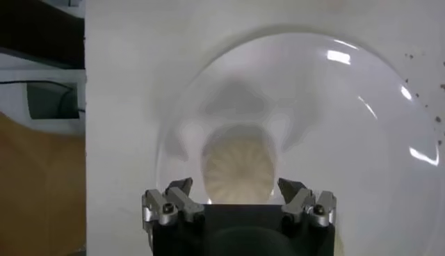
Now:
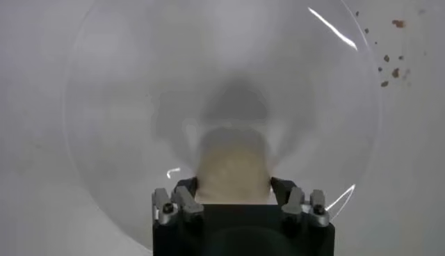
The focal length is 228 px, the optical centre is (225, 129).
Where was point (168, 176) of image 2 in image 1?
hidden
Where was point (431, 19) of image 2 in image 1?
out of view
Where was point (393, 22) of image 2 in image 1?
out of view
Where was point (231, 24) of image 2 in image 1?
[298, 97]
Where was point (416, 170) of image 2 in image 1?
out of view
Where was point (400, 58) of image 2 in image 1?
out of view
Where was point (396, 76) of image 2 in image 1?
out of view
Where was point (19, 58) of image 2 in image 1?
[112, 134]
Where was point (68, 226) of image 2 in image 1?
out of view
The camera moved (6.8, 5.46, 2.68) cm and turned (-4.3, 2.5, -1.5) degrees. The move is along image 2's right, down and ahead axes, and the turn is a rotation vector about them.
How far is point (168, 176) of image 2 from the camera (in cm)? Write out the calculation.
Same point in image 1: hidden, so can't triangulate
Estimated depth ≈ 24.6 cm
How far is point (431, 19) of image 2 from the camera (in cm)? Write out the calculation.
Same point in image 1: out of view, so can't triangulate
Estimated depth ≈ 25.9 cm
